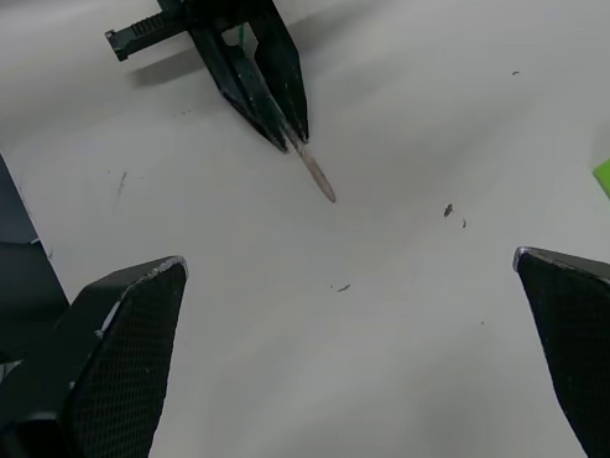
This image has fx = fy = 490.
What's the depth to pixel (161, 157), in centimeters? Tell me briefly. The camera is separated from pixel (161, 157) by 23.8 centimeters.
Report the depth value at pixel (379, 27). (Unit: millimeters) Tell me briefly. From where the picture was taken, pixel (379, 27) is about 281 millimeters away.
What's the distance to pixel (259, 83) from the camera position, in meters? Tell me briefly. Looking through the camera, pixel (259, 83) is about 0.231 meters away.
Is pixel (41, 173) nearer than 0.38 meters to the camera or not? Yes
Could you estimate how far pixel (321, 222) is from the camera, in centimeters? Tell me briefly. Along the camera's viewing axis, pixel (321, 222) is 22.2 centimeters out.
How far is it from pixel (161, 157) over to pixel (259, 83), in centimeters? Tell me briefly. The actual distance between pixel (161, 157) and pixel (259, 83) is close to 6.0 centimeters.
